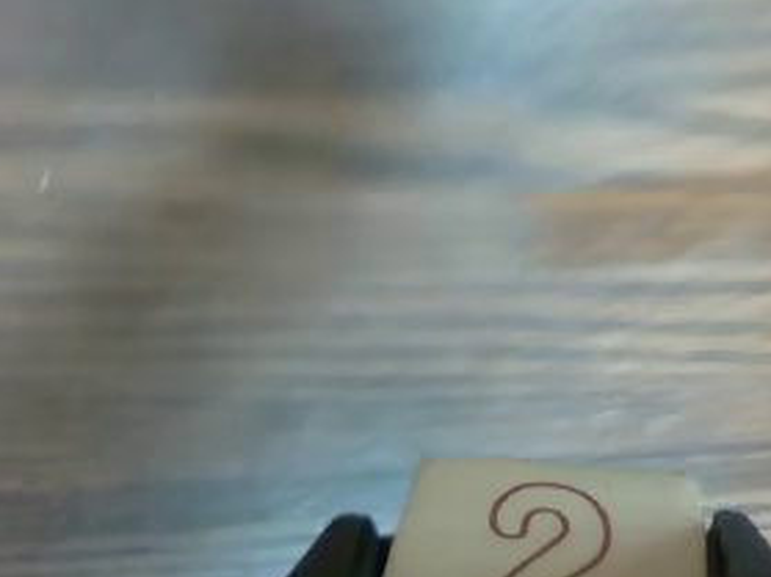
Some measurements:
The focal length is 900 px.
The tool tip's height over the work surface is 8 cm.
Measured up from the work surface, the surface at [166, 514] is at 0 cm.
